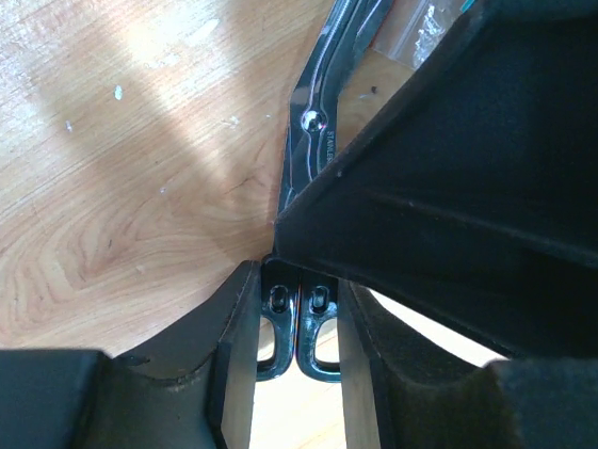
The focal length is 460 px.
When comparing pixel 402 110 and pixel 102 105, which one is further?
pixel 102 105

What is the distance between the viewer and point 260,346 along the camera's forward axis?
0.533 feet

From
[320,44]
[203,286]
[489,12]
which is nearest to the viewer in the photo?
[489,12]

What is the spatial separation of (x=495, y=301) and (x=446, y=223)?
18mm

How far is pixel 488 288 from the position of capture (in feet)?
0.31

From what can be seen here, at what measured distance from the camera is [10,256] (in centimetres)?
12.4

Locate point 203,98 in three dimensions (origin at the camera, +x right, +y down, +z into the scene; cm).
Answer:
(-2.6, -3.4, 12.3)

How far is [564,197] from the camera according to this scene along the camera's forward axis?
0.08 metres

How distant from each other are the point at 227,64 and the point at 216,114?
14mm

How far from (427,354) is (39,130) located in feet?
0.34

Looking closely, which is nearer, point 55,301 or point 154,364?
point 154,364

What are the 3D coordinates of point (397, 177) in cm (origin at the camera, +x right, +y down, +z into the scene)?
(2.1, -1.0, 9.8)

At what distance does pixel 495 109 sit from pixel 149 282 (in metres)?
0.11

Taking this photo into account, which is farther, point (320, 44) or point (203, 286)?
point (203, 286)

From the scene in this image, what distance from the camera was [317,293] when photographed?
0.15m

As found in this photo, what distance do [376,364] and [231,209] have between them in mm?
80

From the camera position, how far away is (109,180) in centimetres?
12.4

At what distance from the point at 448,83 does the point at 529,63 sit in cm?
1.4

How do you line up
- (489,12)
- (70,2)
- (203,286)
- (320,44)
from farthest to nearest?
(203,286) → (320,44) → (70,2) → (489,12)

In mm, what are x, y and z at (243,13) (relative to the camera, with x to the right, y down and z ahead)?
(-14, -54, 117)

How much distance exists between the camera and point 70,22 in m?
0.10

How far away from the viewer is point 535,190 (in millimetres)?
82

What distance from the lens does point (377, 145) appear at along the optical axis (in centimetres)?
9.8
